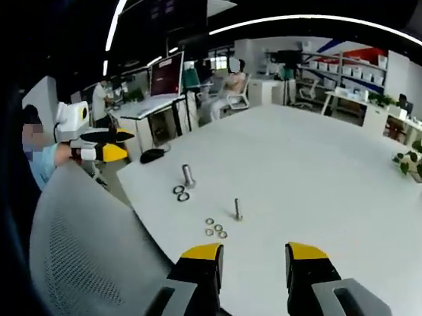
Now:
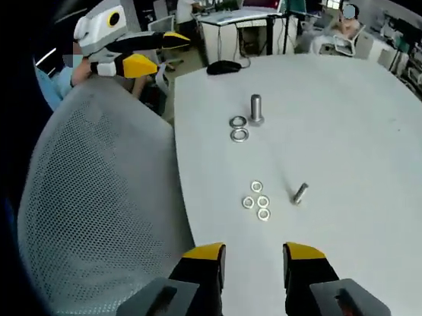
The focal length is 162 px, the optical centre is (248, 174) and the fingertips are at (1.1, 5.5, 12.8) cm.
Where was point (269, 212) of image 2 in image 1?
[226, 232]
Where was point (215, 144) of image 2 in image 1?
[168, 208]
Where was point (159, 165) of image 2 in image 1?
[131, 232]
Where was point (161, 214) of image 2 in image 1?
[144, 260]
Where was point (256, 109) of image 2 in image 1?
[188, 174]
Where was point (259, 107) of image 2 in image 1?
[190, 173]
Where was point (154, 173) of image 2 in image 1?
[132, 237]
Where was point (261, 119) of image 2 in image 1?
[194, 182]
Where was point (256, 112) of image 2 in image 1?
[189, 177]
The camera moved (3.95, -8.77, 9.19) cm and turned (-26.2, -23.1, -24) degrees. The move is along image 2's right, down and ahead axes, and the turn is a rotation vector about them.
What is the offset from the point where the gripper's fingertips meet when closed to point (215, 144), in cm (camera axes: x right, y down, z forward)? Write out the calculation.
Same point in image 1: (168, 208)
Lens distortion: too large to triangulate
Depth ~ 30.5 cm
Right of the camera = (x - centre x) * depth / focal length = (215 - 248) * 30.5 / 162 = -6.2 cm
Down from the camera = (y - centre y) * depth / focal length = (144 - 174) * 30.5 / 162 = -5.6 cm
From the fingertips = (right, down, depth) - fingertips = (-6.2, -5.6, 30.5) - (1.1, 5.5, 12.8) = (-7.3, -11.1, 17.7) cm
Would the fingertips close on that exact spot? no
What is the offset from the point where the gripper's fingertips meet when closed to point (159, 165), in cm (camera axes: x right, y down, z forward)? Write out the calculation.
Same point in image 1: (131, 232)
Lens distortion: too large to triangulate
Depth ~ 27.7 cm
Right of the camera ~ -17.1 cm
Down from the camera ~ -1.7 cm
From the fingertips = (right, down, depth) - fingertips = (-17.1, -1.7, 27.7) - (1.1, 5.5, 12.8) = (-18.2, -7.2, 14.9) cm
Would the fingertips close on that exact spot? no
